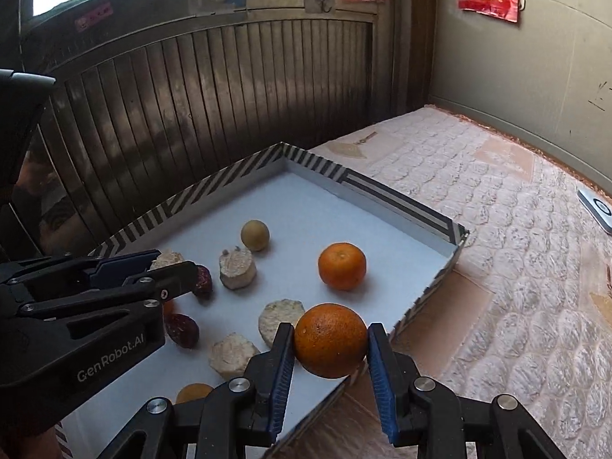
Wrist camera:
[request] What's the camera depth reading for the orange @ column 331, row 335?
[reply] roughly 105 millimetres
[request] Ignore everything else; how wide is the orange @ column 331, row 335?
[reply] roughly 30 millimetres
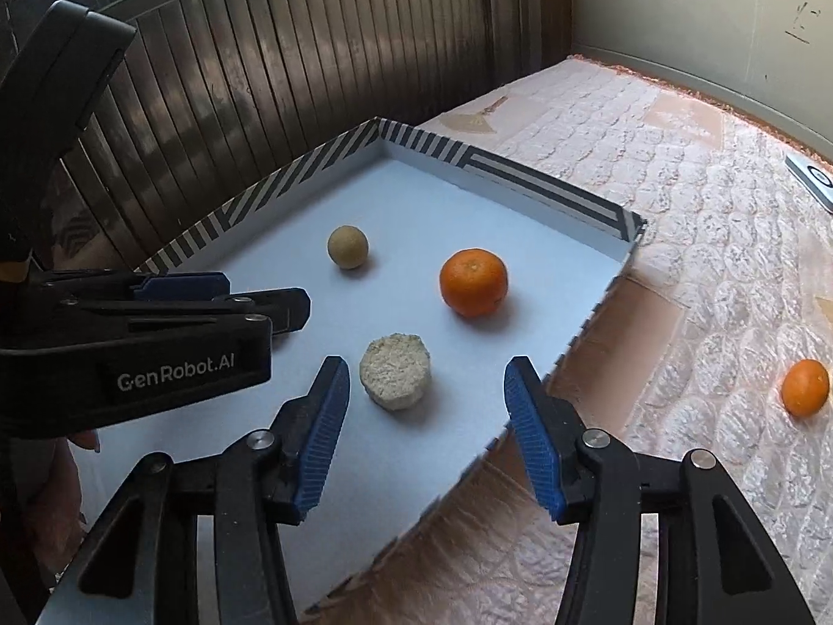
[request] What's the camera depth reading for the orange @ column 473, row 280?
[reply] roughly 173 millimetres
